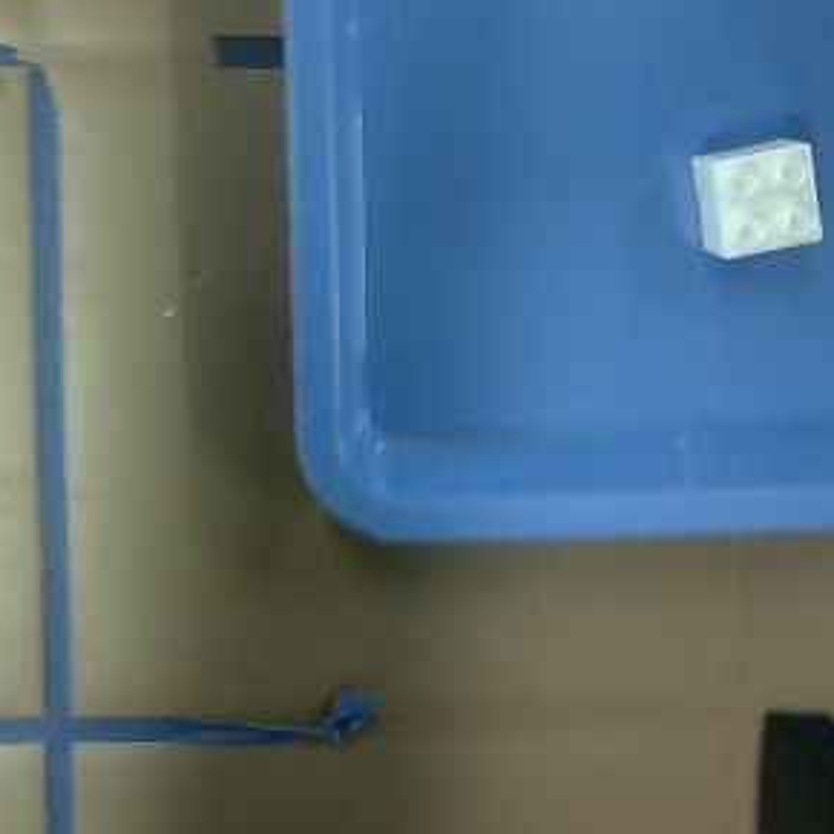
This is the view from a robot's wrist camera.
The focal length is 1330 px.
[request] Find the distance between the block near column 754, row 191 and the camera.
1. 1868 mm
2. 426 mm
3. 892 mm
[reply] 2
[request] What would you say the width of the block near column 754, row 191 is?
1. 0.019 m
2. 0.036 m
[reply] 2
